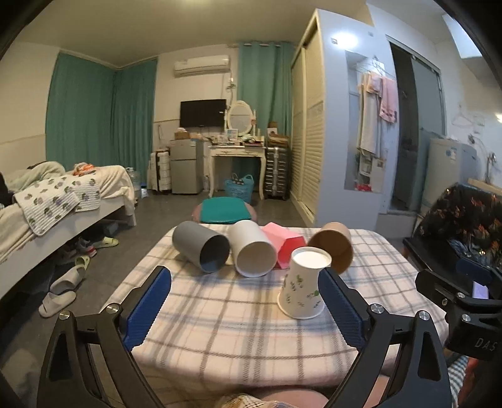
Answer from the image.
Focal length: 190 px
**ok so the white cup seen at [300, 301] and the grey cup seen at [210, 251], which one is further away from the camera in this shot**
grey cup

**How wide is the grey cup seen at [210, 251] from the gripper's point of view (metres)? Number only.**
0.064

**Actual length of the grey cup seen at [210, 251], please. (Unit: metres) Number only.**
0.112

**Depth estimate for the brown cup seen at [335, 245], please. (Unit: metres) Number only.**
0.363

